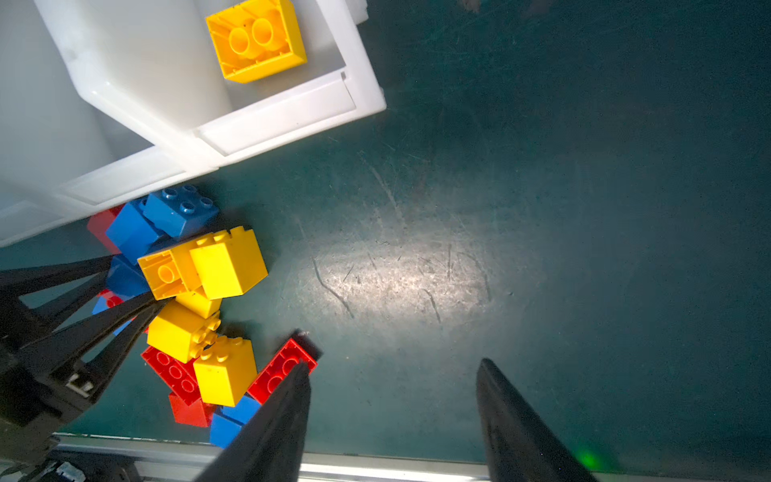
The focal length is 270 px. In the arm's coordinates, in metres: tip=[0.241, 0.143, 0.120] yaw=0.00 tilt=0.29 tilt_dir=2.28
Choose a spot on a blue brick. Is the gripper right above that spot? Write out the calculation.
Blue brick: pixel (125, 278)
Where the gripper would land: (412, 261)
Offset right in the image ≈ -0.223 m
Offset up in the image ≈ -0.016 m
Image right, in the arm's axes = (cos(yaw), sin(yaw)) = (cos(0.00), sin(0.00)) = (1.000, 0.000)
Image up, in the arm's axes = (-sin(yaw), cos(yaw)) = (0.000, 1.000)
Move = offset right × image right + offset up × image up = -0.223 × (1.000, 0.000) + (-0.016) × (0.000, 1.000) = (-0.223, -0.016) m
New position = tip + move = (0.241, 0.143) + (-0.223, -0.016) = (0.018, 0.127) m
Length of the move = √((-0.223)² + (-0.016)²) = 0.224 m
Lined up (within 0.02 m)? 0.224 ≥ 0.02, so no
